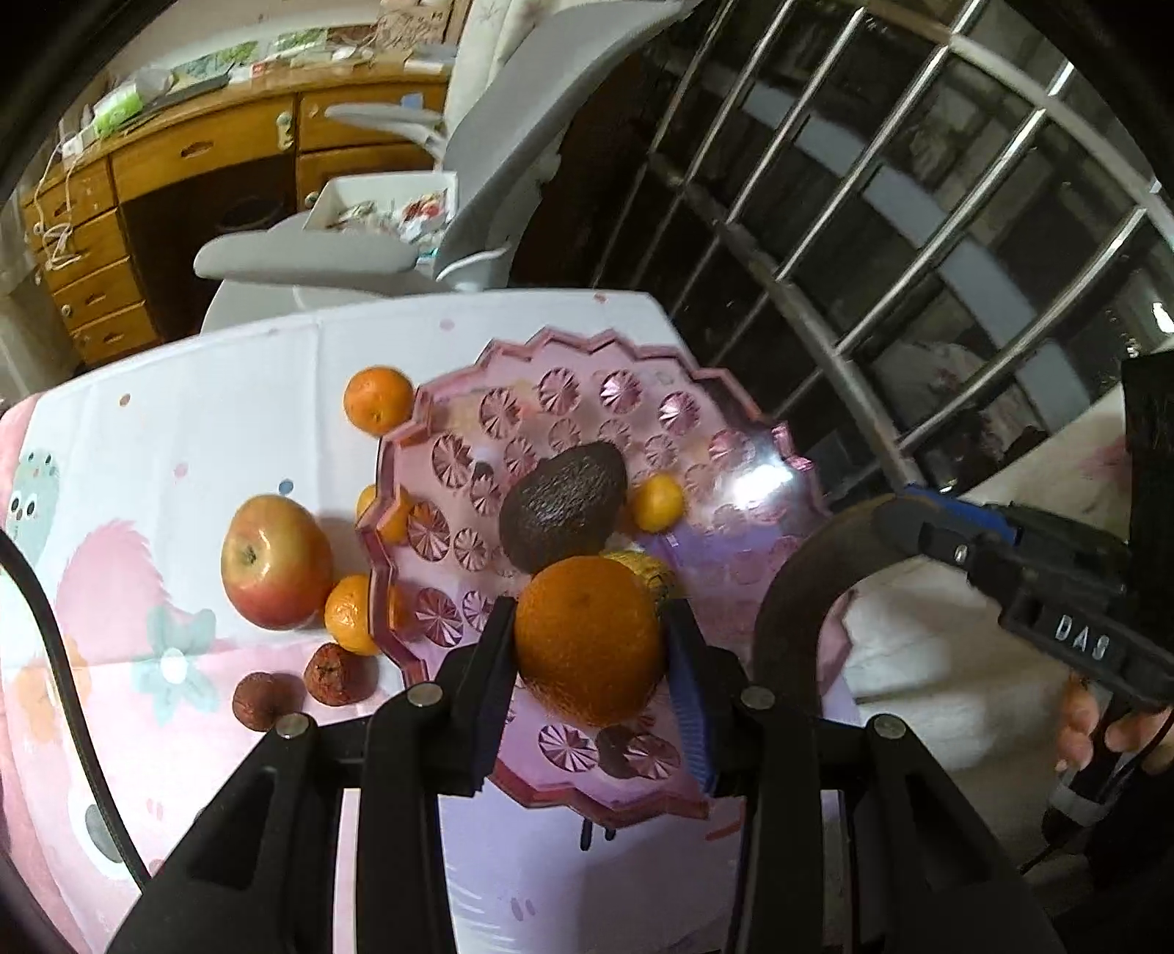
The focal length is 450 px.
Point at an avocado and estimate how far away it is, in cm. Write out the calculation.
Pixel: (560, 511)
Edges: (499, 527), (626, 487)
Size in pixels = sqrt((626 - 499)^2 + (527 - 487)^2) = 133 px
Physical size: about 6.8 cm
Depth = focal length * physical size / size in pixels = 450 * 6.8 / 133 = 23.0 cm
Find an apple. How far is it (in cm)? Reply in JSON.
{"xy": [275, 555], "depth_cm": 17.1}
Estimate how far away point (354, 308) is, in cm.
31.6
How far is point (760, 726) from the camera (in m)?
0.069
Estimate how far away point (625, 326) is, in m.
0.400
